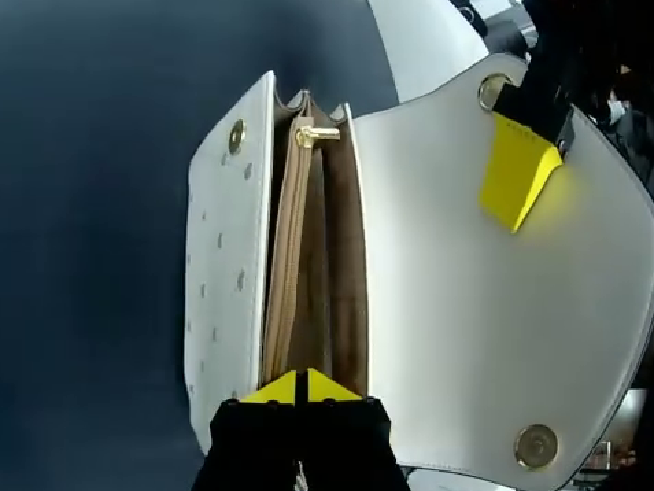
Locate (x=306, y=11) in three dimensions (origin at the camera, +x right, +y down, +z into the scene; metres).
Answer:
(-0.020, -0.359, 0.338)

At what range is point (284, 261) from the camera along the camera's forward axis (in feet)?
0.368

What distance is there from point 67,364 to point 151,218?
0.129m

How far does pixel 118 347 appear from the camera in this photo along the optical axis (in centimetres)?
15.8

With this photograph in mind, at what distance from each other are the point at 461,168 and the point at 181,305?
203mm

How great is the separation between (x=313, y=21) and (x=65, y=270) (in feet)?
1.446

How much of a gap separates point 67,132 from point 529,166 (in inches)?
11.29

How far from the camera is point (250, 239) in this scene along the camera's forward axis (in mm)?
117

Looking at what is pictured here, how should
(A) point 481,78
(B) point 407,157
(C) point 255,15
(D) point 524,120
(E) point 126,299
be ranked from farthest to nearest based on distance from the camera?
1. (C) point 255,15
2. (E) point 126,299
3. (B) point 407,157
4. (A) point 481,78
5. (D) point 524,120

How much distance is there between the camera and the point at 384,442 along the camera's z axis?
0.063 meters

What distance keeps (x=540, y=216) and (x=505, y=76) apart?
64 mm

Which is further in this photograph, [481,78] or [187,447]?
[187,447]

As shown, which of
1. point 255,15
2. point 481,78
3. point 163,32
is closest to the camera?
point 481,78

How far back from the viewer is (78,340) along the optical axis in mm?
139

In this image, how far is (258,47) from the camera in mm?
273

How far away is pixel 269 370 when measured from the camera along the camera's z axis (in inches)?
4.18

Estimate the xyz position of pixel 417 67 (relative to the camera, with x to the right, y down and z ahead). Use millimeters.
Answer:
(154, -290, 395)

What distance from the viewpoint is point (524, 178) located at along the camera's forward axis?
0.086 metres

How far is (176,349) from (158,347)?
1.4 centimetres

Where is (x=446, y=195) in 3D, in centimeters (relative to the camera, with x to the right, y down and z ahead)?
(5.8, -2.5, 13.2)

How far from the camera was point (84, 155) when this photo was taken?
0.156 metres

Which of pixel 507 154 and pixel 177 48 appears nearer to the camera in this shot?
pixel 507 154

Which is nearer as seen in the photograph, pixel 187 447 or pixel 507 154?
pixel 507 154
